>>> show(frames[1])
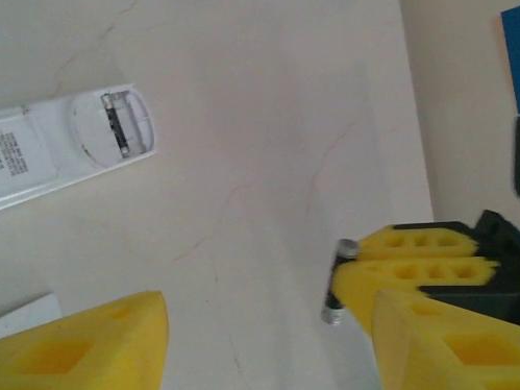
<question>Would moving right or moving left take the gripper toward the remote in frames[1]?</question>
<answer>Left</answer>
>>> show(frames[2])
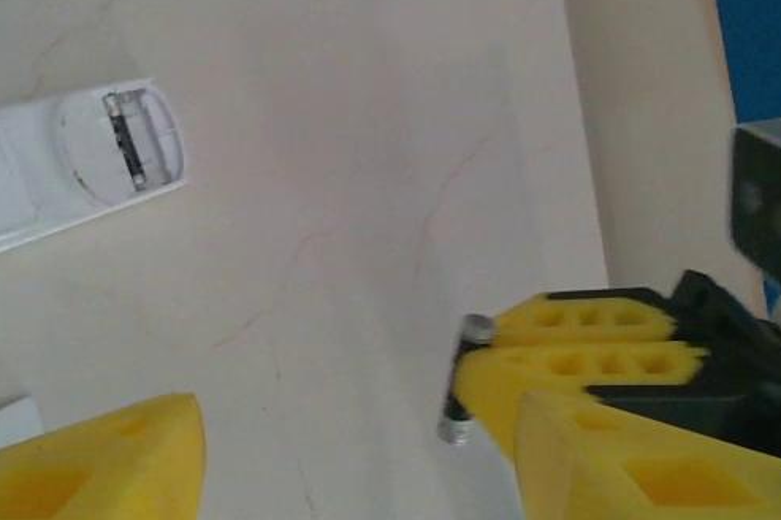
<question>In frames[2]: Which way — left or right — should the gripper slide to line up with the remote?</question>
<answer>Left</answer>
